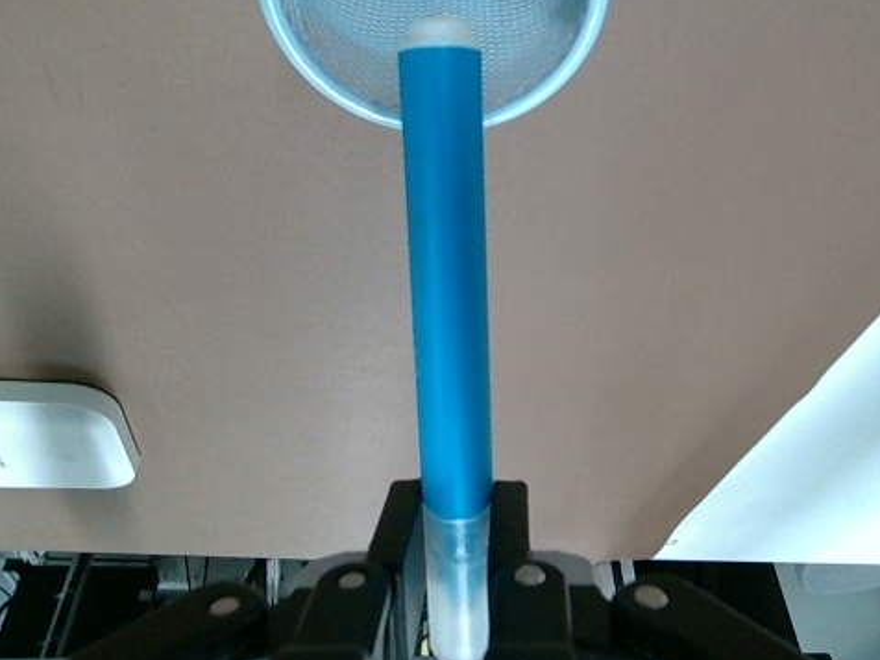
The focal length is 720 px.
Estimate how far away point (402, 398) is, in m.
0.485
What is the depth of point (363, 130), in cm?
32.4
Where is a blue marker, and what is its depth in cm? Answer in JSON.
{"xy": [437, 60], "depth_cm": 12.7}
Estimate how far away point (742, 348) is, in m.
0.471
